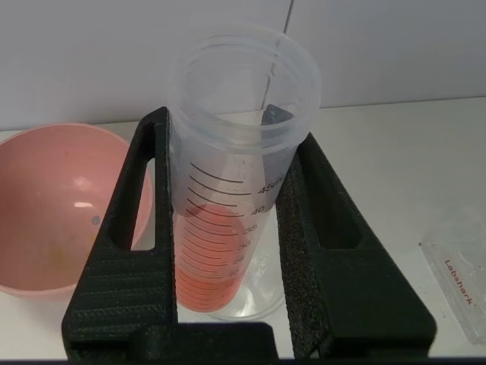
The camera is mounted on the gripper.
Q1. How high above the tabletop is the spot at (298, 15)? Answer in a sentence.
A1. It's 5.1in up.

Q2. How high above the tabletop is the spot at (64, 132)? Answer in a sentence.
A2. It's 2.8in up.

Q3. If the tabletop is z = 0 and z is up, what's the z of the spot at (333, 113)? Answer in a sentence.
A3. It's 0.0in up.

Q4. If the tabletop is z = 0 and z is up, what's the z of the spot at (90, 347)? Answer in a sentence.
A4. Its height is 11.2in.

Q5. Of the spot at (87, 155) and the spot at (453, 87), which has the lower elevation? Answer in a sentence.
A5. It's the spot at (453, 87).

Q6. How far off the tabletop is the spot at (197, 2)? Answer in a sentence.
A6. Its height is 5.9in.

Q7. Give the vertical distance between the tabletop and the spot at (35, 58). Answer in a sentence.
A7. Its height is 4.0in.

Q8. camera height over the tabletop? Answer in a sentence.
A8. It's 14.1in up.

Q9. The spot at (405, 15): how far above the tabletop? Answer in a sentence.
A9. It's 4.9in up.

